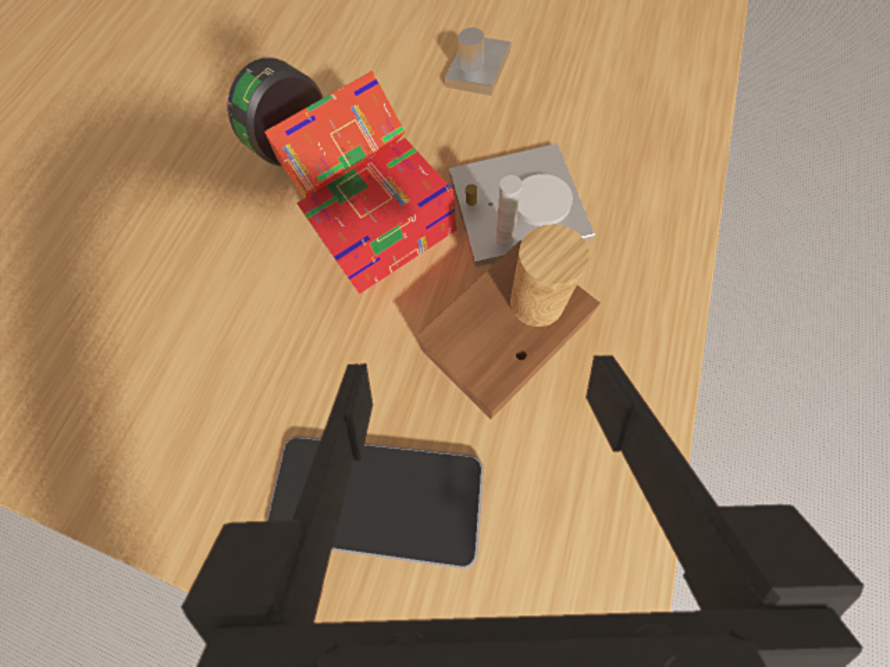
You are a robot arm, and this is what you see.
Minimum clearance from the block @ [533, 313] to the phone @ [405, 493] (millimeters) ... 29
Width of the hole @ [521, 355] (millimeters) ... 8
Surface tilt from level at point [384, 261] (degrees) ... 90
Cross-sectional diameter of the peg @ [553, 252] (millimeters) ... 39
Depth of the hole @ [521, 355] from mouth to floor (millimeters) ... 13
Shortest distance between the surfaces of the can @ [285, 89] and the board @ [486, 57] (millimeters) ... 128
